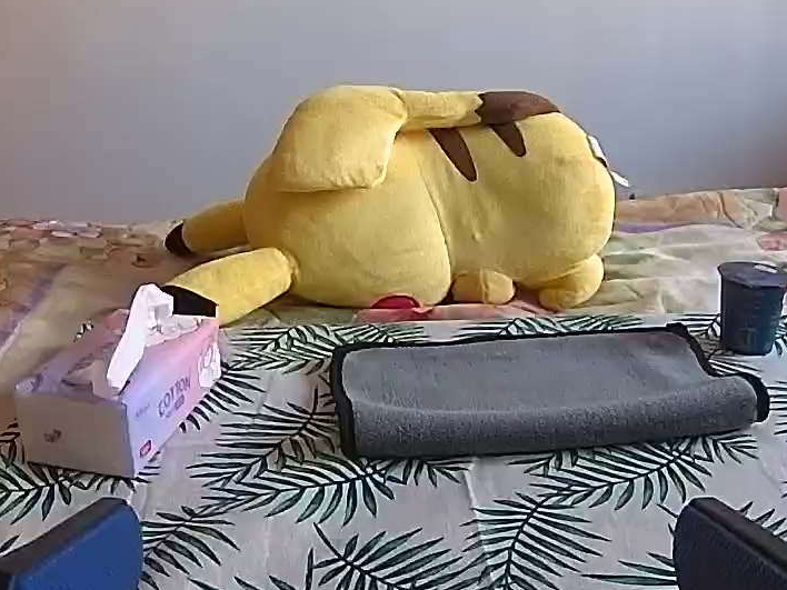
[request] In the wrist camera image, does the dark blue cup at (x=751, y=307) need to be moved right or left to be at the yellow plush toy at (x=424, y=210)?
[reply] left
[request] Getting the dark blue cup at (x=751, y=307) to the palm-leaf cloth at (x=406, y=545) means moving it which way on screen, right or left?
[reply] left
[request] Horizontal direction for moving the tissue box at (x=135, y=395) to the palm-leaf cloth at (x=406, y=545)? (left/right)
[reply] right
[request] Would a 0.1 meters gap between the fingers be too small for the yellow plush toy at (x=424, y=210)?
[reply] yes
